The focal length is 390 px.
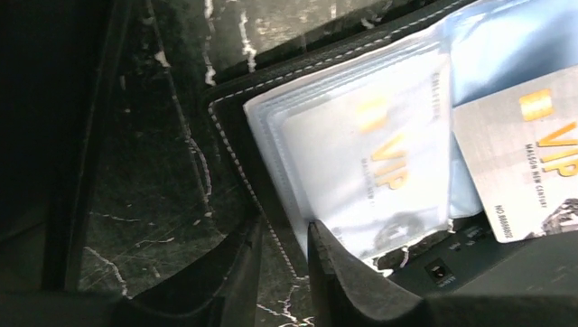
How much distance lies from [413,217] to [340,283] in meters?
0.088

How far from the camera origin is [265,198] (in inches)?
5.69

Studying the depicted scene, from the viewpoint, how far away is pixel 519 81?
0.433 feet

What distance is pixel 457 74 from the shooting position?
0.126m

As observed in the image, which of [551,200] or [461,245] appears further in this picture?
[461,245]

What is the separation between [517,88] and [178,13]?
0.350 ft

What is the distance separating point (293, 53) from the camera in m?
0.117

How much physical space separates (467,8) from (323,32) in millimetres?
43

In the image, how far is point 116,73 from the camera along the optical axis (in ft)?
0.344

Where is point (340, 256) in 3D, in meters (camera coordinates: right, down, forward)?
(0.014, 0.024, 0.102)

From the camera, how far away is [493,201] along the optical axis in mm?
159

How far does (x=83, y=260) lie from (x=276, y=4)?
0.109 metres

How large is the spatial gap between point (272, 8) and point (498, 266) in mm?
152

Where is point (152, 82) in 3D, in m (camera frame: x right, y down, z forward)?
(-0.038, -0.022, 0.109)

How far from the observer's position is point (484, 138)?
14.0 centimetres

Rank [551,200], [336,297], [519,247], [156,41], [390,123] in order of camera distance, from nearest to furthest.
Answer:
[336,297] < [156,41] < [390,123] < [551,200] < [519,247]

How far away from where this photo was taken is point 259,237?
0.131 m

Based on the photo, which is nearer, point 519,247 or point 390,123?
point 390,123

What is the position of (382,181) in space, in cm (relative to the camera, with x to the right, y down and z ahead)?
(3.4, 0.7, 14.3)

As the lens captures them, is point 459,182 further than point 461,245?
No

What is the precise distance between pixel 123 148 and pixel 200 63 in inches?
1.39

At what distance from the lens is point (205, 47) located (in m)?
0.108

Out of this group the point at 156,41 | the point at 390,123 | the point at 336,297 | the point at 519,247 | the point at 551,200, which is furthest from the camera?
the point at 519,247
